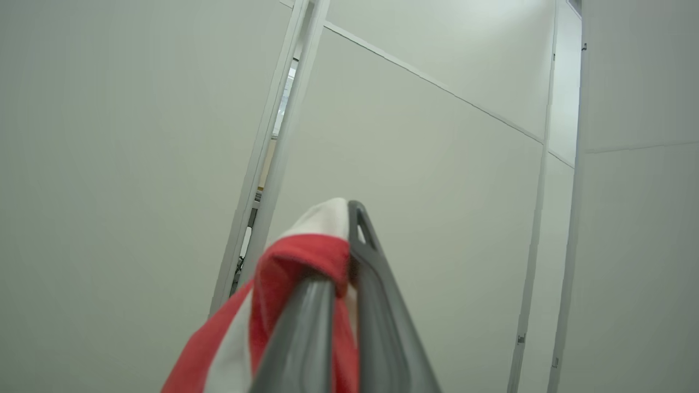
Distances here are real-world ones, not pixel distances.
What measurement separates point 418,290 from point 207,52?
0.81 m

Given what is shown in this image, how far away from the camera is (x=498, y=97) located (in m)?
0.92

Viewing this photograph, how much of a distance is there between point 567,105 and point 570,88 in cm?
8.3

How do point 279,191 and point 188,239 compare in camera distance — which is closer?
point 188,239

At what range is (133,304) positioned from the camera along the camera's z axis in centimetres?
48.9

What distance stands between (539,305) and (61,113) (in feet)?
4.85

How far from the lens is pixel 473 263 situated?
0.89 metres

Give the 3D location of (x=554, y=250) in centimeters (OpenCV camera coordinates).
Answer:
(81.5, 21.4, 102.3)

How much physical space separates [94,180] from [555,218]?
4.627 feet

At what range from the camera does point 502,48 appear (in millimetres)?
923

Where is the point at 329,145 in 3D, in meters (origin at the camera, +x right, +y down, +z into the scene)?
(-0.043, -0.125, 0.665)

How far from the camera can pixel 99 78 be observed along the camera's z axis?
1.526 ft

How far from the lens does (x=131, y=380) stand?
1.589 feet

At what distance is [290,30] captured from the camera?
2.055ft

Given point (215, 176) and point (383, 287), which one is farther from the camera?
point (215, 176)

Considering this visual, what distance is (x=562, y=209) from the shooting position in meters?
1.04

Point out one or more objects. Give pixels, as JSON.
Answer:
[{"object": "striped garment", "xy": [295, 256]}]

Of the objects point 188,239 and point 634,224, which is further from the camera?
point 634,224
